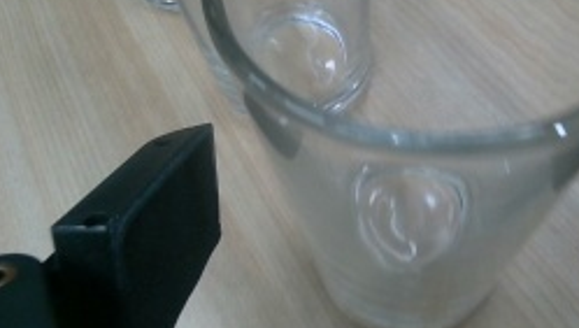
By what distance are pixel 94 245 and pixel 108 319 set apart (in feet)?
0.035

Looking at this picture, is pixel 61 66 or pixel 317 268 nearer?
pixel 317 268

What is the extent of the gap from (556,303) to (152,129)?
0.148 m

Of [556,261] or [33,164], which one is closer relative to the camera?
[556,261]

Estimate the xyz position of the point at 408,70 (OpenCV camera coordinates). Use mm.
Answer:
(45, -36, 188)

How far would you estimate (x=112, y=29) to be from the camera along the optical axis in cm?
22.2

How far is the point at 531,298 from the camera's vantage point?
0.469ft

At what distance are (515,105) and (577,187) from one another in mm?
36

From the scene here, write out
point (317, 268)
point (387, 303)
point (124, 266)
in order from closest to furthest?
point (124, 266), point (387, 303), point (317, 268)

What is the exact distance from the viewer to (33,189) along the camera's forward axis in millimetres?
188

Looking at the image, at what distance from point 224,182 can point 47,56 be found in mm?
101

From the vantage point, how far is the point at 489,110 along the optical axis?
0.174 meters

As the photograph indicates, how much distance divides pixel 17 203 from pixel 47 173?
13 millimetres

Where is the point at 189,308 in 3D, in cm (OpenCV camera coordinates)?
(-2.9, 4.3, 15.9)

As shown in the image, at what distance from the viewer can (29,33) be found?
0.227m

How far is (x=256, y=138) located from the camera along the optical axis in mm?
184

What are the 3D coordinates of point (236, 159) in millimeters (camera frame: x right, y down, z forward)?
(-18, -2, 181)

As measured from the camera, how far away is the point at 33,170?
0.192 meters

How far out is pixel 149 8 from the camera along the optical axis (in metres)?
0.225

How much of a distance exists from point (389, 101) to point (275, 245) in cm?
6.6

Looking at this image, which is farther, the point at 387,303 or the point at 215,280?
the point at 215,280

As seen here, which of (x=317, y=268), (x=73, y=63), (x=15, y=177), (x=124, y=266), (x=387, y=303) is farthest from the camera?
(x=73, y=63)

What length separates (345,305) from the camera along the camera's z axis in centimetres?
14.6
